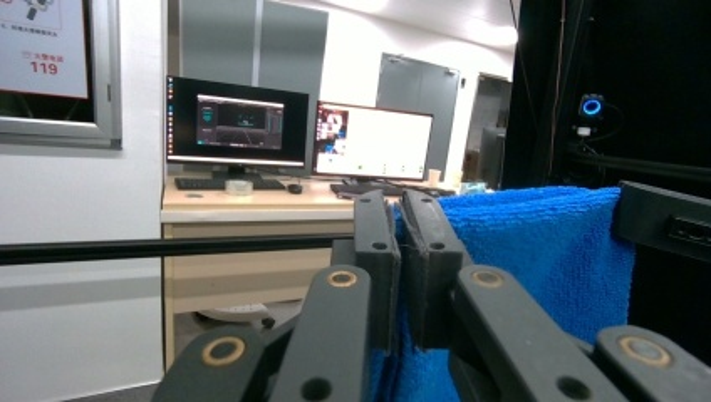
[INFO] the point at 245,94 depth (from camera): 161 cm
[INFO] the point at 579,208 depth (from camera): 16 cm
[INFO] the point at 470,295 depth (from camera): 7 cm
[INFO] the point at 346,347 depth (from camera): 5 cm
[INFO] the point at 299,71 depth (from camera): 189 cm
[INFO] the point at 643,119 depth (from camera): 128 cm
